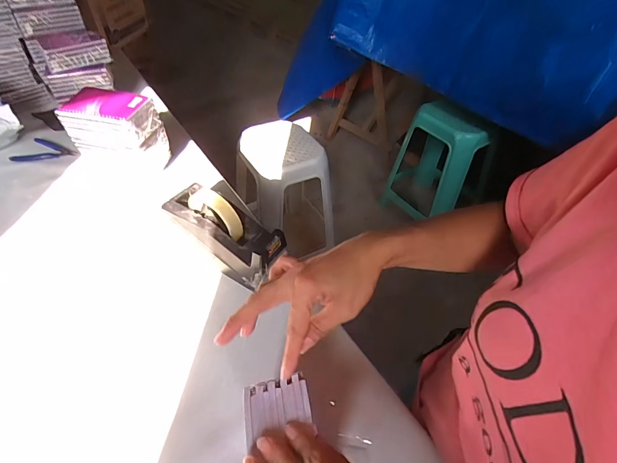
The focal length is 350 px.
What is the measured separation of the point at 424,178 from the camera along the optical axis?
6.098ft

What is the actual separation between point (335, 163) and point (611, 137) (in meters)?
1.86

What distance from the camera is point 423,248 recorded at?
1.093 ft

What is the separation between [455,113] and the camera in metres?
1.41

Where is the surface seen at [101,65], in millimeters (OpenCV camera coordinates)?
(-494, -401, 826)

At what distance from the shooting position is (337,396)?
0.43m

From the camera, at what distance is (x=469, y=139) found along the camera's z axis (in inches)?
53.00

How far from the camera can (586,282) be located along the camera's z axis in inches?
8.07

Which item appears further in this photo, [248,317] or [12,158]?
[12,158]

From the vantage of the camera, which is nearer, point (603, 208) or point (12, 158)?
point (603, 208)

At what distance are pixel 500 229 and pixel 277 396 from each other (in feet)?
0.87

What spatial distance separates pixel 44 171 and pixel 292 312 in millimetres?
711

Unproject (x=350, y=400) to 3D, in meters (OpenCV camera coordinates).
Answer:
(0.051, 0.202, 0.430)

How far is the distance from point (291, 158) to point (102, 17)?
740 millimetres

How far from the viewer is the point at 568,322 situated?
0.21 meters

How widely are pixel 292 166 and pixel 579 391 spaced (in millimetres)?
1029

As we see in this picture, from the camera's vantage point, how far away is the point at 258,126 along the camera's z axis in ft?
4.15

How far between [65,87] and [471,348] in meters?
0.99

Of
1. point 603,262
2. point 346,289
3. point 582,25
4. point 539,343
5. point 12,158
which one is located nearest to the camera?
point 603,262

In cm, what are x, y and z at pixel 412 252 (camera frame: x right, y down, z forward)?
(10.0, 2.0, 33.3)

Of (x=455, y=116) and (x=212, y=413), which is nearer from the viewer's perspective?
(x=212, y=413)

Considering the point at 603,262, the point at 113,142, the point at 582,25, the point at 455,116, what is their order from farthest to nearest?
1. the point at 455,116
2. the point at 582,25
3. the point at 113,142
4. the point at 603,262

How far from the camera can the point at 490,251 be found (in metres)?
0.35
